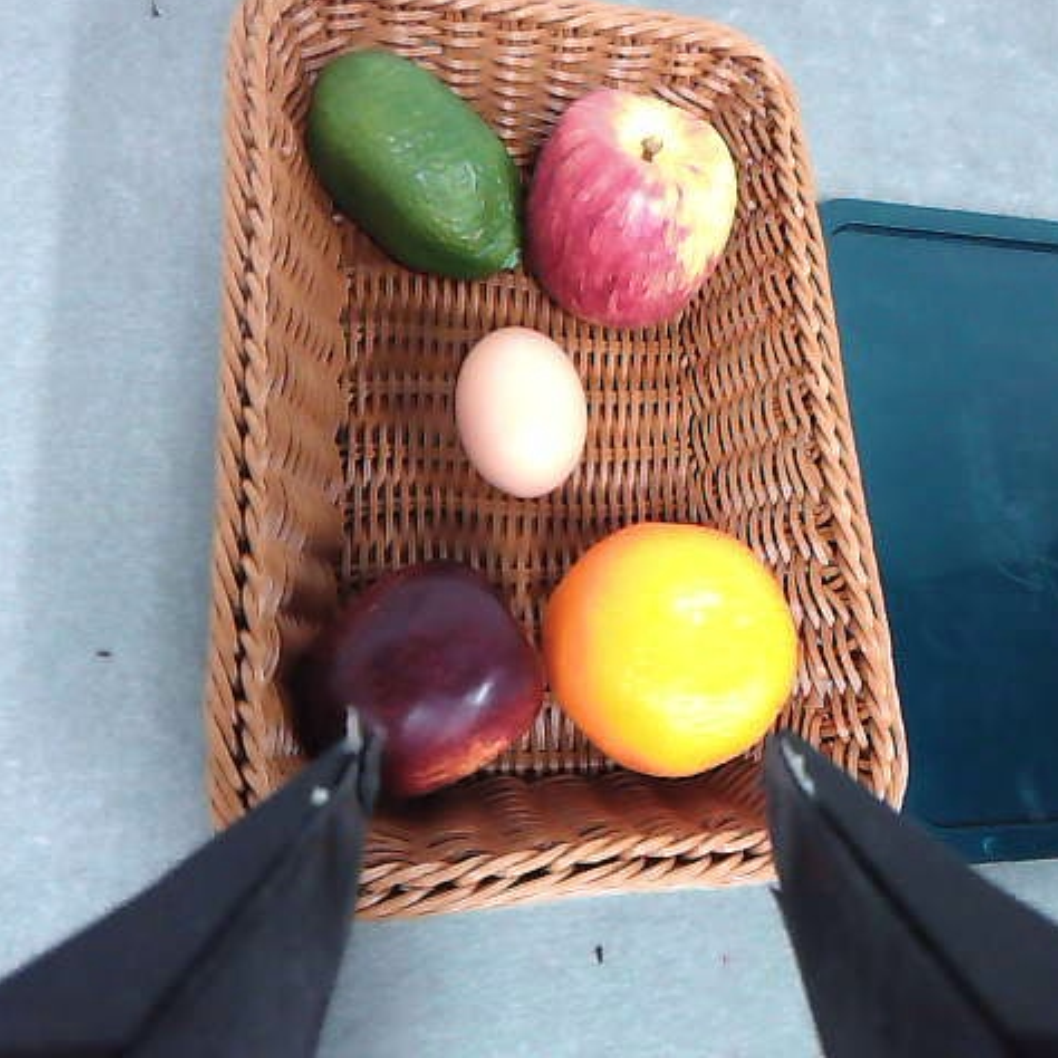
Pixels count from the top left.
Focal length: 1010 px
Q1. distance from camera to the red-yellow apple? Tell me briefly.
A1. Somewhere near 12.7 inches.

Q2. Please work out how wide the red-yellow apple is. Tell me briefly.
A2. 2.7 inches wide.

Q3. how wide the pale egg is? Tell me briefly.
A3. Probably around 1.7 inches.

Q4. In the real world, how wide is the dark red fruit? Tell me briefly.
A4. Probably around 2.7 inches.

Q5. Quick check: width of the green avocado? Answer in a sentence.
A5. That'd be about 2.1 inches.

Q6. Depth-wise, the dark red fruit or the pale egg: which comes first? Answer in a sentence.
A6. That's the dark red fruit.

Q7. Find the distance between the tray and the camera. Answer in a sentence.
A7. The depth is 16.3 inches.

